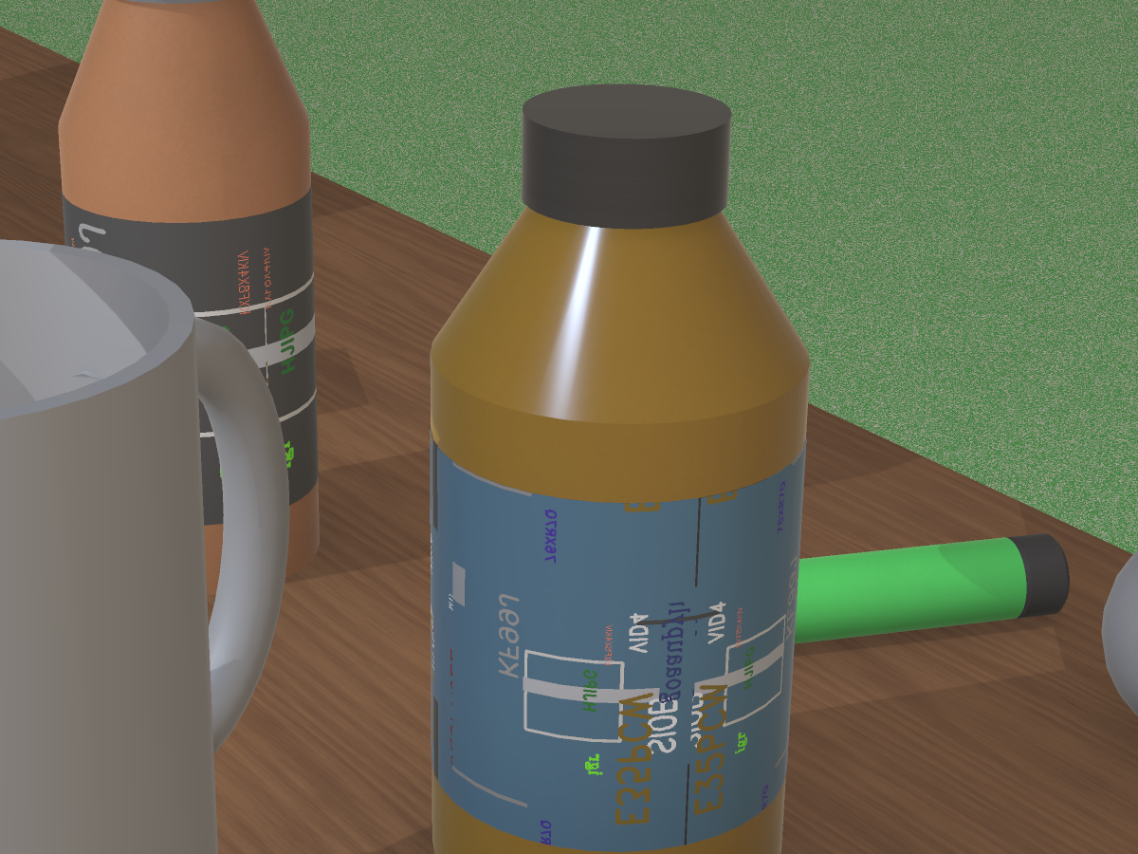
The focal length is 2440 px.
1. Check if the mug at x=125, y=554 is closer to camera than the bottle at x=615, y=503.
yes
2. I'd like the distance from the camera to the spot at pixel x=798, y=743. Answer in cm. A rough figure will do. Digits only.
43
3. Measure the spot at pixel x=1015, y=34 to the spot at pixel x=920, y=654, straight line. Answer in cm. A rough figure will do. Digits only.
393
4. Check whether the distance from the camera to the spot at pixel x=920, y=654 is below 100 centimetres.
yes
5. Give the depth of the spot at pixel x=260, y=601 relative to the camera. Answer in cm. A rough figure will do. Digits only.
37
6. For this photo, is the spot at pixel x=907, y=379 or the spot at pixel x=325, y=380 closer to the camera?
spot at pixel x=325, y=380
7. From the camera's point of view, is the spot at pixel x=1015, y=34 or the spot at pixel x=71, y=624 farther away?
spot at pixel x=1015, y=34
